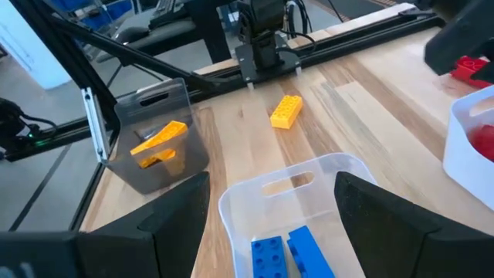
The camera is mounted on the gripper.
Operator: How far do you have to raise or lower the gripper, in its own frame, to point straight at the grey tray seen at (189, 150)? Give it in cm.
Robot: 8.3 cm down
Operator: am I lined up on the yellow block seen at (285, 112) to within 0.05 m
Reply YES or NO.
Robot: NO
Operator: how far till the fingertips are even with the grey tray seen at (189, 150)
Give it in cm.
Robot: 23.1 cm
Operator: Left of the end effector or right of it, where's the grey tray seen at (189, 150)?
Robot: left
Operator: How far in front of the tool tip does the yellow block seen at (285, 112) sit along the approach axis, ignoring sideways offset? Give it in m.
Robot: 0.303 m
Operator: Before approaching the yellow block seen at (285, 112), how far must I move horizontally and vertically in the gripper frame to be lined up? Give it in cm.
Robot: 4.9 cm right; 4.5 cm down
